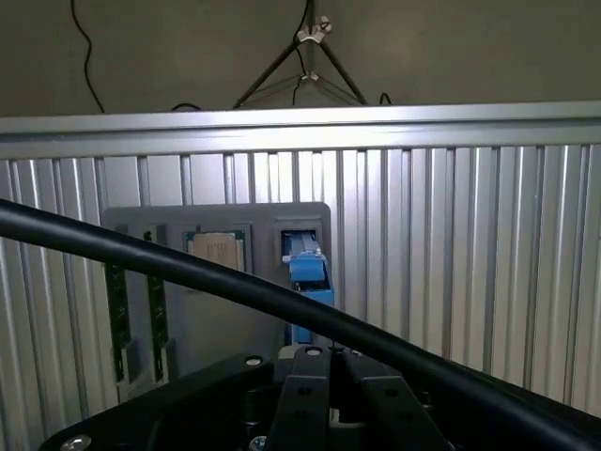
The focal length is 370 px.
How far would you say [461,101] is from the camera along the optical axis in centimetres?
114.5

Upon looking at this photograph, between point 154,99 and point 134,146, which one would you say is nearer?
point 134,146

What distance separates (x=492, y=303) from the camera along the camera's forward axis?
0.35 meters

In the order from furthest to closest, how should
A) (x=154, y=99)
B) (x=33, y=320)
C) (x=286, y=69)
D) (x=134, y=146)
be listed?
(x=154, y=99)
(x=286, y=69)
(x=33, y=320)
(x=134, y=146)

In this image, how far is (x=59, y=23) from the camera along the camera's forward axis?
111.0cm

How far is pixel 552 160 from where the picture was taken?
33.2cm

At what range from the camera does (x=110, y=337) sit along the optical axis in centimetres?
35.2

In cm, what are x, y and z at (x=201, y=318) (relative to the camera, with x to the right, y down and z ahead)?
(-9.2, 8.3, 34.3)

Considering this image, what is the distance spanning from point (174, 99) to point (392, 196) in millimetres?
989

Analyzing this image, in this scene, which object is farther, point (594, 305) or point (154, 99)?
point (154, 99)

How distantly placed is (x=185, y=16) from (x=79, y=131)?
971mm

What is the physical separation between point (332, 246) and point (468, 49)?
1.09 meters

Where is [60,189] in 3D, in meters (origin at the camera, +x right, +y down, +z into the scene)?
(-0.220, -0.037, 0.336)

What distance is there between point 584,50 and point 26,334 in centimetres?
153.0

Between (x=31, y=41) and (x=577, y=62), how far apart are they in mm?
1682

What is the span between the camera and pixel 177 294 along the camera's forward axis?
0.34 metres

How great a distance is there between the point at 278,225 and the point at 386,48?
1036 millimetres

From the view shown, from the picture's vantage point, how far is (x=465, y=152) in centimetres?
33.1

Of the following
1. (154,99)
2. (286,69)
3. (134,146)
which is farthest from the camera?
(154,99)

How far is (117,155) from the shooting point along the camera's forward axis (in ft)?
1.09

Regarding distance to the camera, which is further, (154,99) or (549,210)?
(154,99)

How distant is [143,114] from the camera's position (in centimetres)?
32.7

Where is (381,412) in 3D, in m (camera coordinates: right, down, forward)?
(0.018, 0.039, 0.079)
